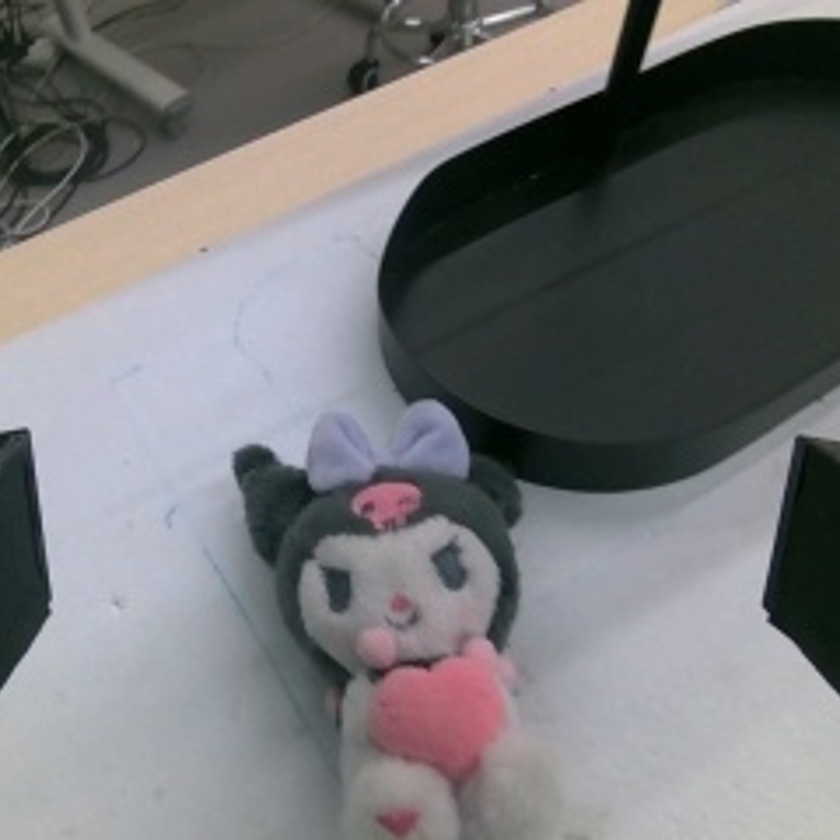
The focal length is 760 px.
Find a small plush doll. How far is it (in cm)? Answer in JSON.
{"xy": [376, 526], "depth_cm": 19.4}
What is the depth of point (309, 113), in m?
1.501
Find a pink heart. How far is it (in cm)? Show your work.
Location: (439, 705)
Edge pixels: (379, 683), (499, 734)
Apparent size = sqrt((499 - 379)^2 + (734 - 683)^2) = 130 px
Real size ≈ 2.7 cm
Depth = focal length * real size / apparent size = 760 * 2.7 / 130 = 15.8 cm
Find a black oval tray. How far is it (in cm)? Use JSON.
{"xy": [659, 260], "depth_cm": 31.0}
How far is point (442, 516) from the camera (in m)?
0.193
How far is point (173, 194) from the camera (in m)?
0.396
